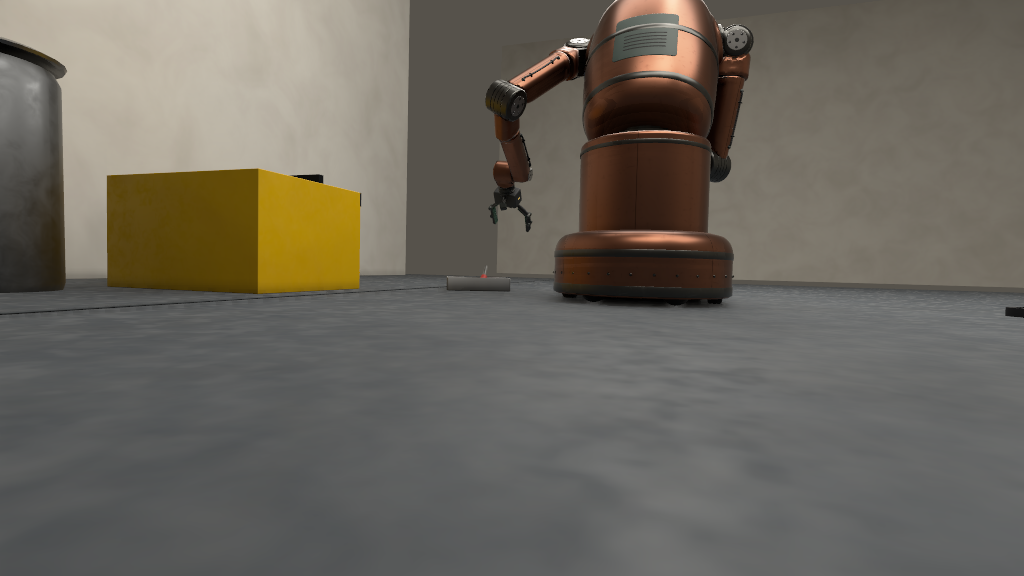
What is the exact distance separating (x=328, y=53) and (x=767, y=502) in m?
4.044

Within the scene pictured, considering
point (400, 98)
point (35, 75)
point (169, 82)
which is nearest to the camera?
point (35, 75)

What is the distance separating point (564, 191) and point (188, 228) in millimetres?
6425

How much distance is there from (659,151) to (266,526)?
137.8cm

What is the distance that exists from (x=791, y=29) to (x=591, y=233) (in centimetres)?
688.6

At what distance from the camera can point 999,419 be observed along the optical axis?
0.345m

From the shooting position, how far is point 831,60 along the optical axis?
648.2cm

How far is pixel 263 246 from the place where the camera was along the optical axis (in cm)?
148.1

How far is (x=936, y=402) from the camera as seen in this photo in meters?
0.388

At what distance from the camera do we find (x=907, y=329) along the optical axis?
0.920 metres

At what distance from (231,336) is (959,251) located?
782.8cm

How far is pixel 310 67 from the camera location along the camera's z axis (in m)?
3.452

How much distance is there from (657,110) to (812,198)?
20.253 feet

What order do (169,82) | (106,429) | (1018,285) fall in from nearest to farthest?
1. (106,429)
2. (169,82)
3. (1018,285)

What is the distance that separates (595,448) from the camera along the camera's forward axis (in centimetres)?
27.0

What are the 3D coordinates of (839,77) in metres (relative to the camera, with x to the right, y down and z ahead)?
(4.034, -2.593, 6.459)

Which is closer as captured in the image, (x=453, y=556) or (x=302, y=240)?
(x=453, y=556)

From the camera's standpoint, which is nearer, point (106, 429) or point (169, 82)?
point (106, 429)

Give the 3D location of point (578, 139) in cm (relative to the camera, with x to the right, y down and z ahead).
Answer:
(95.4, -213.0, 752.3)

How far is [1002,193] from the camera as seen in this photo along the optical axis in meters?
5.977

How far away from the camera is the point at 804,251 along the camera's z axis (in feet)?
21.781

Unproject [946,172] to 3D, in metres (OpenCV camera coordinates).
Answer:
(5.087, -1.352, 6.140)
